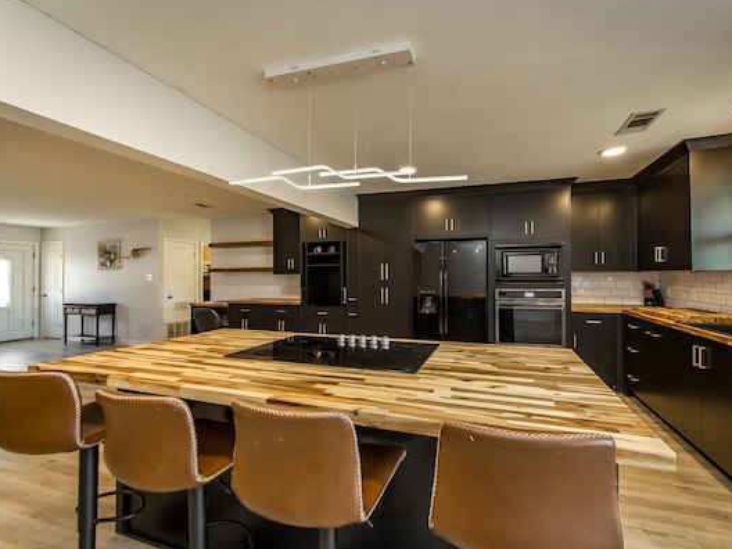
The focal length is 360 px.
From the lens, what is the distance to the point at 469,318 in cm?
400

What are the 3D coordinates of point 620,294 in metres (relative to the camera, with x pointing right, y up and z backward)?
(3.07, -0.24, -4.06)

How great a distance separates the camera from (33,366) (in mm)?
1730

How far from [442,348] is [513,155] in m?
2.03

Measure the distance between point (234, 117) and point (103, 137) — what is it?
88 cm

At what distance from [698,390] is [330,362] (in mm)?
2538

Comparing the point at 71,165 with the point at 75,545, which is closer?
the point at 75,545

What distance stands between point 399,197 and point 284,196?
5.63 feet

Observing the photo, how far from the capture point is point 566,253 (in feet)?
12.3

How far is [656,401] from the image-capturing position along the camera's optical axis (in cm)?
290

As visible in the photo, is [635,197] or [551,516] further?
[635,197]

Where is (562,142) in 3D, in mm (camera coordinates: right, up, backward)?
(1595, 1068, -2797)

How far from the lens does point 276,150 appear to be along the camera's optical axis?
309 centimetres

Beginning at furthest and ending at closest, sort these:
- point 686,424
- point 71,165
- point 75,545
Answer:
point 71,165
point 686,424
point 75,545

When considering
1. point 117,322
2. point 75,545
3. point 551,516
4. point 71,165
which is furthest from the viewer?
point 117,322

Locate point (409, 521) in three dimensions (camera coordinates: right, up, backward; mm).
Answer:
(169, -926, -1313)

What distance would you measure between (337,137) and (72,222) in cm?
715

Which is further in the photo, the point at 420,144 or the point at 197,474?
the point at 420,144

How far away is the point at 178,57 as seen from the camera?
189cm

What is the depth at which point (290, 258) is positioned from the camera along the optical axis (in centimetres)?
532

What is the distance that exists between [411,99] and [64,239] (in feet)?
28.7

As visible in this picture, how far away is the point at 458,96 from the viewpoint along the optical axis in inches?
84.6

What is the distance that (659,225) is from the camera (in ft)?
10.7
